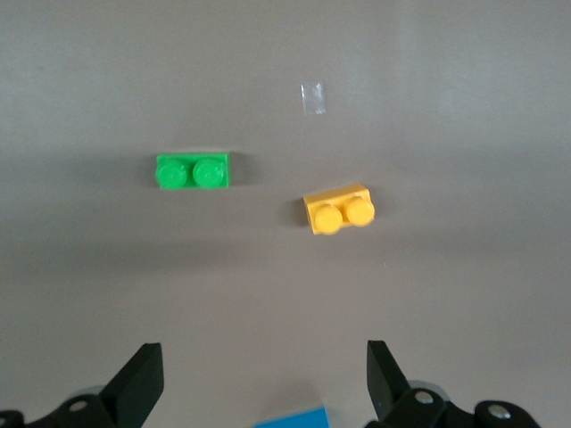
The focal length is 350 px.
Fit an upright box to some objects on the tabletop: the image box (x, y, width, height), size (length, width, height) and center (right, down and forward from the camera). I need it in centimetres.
- green toy brick: [155, 152, 75, 38]; [6.2, 3.0, 5.2]; [-8.3, -4.3, 32.5] cm
- yellow toy brick: [303, 184, 72, 51]; [6.2, 3.5, 4.8]; [5.2, -0.7, 34.8] cm

